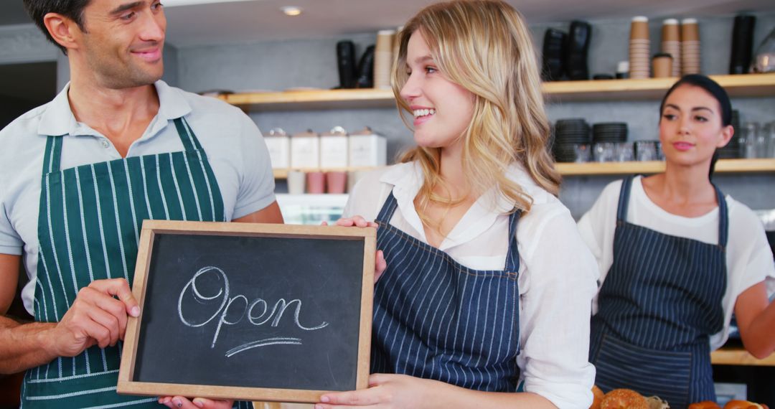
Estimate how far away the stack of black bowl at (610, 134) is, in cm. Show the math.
Opposite edges: (591, 133), (628, 132)
Physical size ≈ 18.7 cm
Size in pixels = √((628 − 591)² + (133 − 132)²) = 37 px
Focal length ≈ 680 px
Depth = focal length × physical size ÷ size in pixels = 680 × 18.7 ÷ 37 = 343.7 cm
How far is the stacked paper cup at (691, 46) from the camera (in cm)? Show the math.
Opposite edges: (691, 18), (691, 73)
Physical size ≈ 28.8 cm
Size in pixels = 73 − 18 = 55 px
Depth = focal length × physical size ÷ size in pixels = 680 × 28.8 ÷ 55 = 356.1 cm
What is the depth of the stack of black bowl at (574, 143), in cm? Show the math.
Opposite edges: (571, 118), (571, 162)
Physical size ≈ 22.7 cm
Size in pixels = 162 − 118 = 44 px
Depth = focal length × physical size ÷ size in pixels = 680 × 22.7 ÷ 44 = 350.8 cm
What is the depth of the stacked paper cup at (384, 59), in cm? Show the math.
Opposite edges: (386, 30), (380, 89)
Physical size ≈ 33.1 cm
Size in pixels = √((386 − 380)² + (89 − 30)²) = 59 px
Depth = focal length × physical size ÷ size in pixels = 680 × 33.1 ÷ 59 = 381.5 cm
